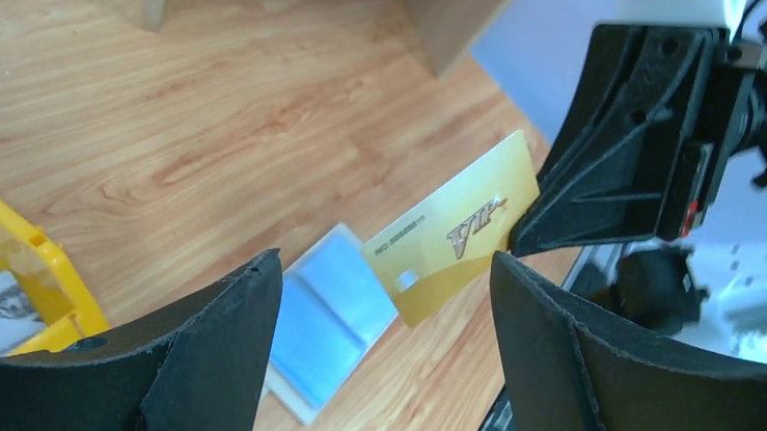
Hey, could you tell me where the faintly printed card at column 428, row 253 sits relative to the gripper camera? Give me x, y, z in mm, with the axes defined as x right, y down, z forward.
(16, 19, 187)
